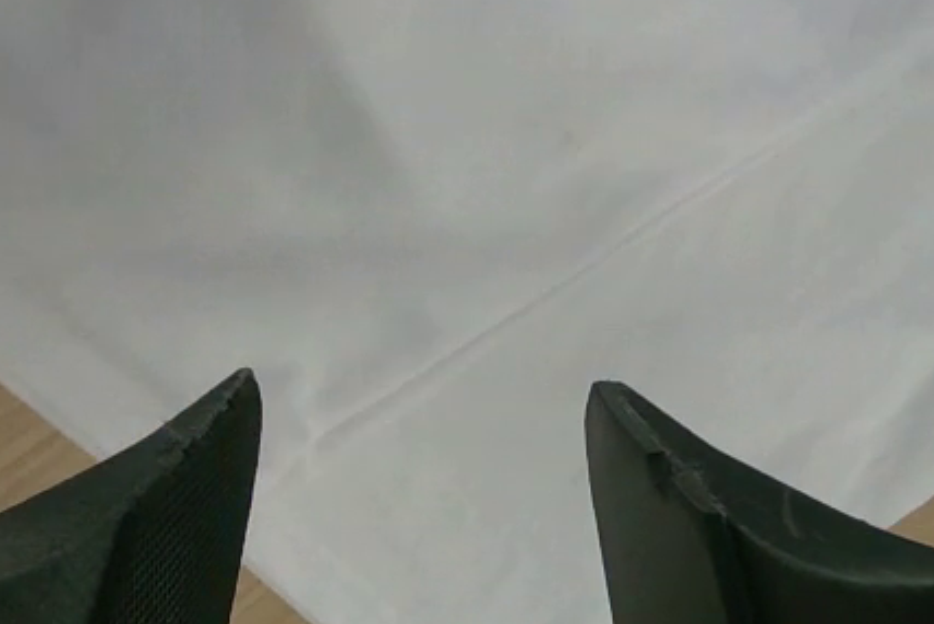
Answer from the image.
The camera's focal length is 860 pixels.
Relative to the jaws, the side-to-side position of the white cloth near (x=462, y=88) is 0.7 cm to the right.
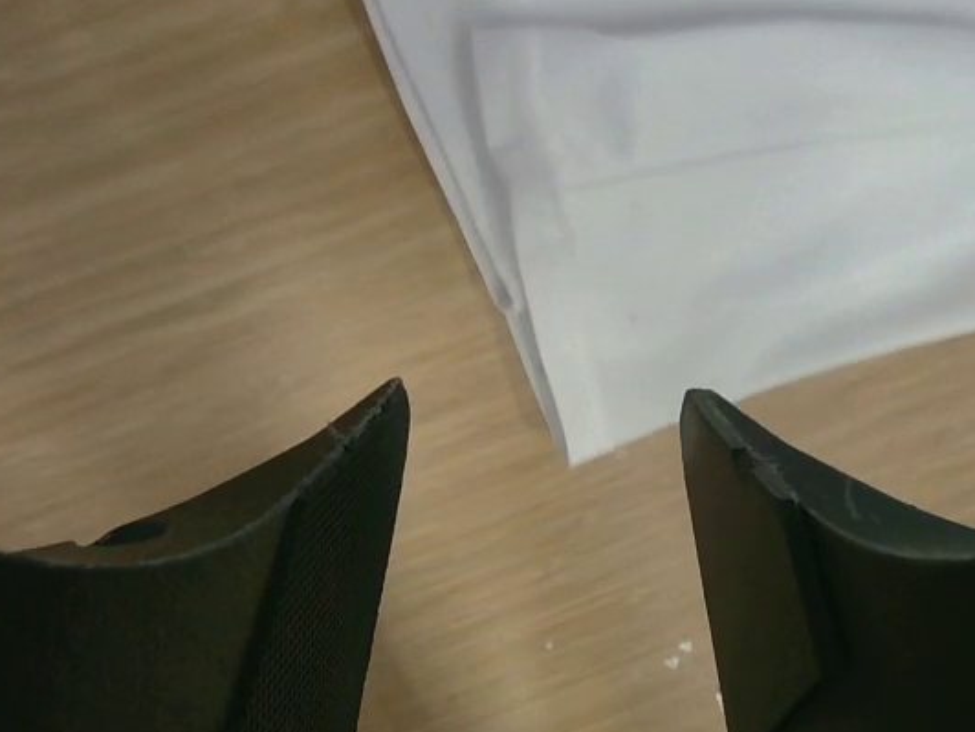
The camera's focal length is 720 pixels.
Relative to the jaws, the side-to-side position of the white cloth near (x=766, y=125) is 6.8 cm to the right.
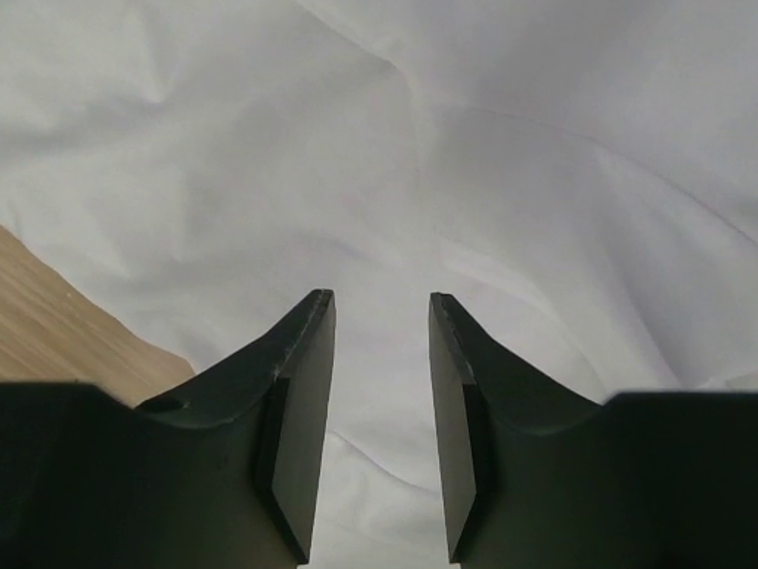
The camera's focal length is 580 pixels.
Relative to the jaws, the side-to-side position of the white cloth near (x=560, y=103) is 6.3 cm to the right.
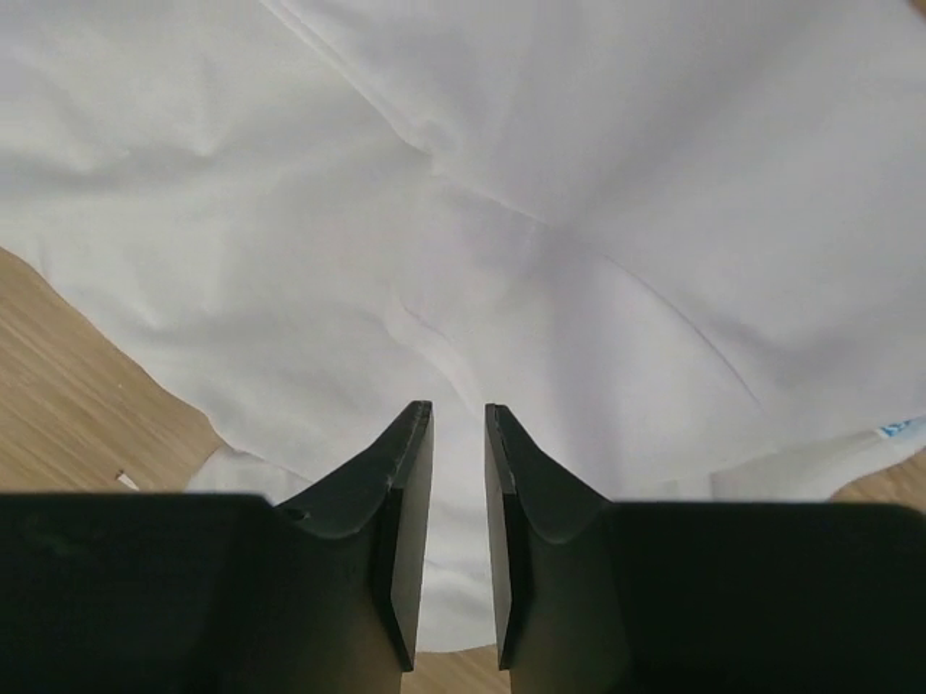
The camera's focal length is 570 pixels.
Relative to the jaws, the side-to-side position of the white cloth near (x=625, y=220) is 6.3 cm to the right.
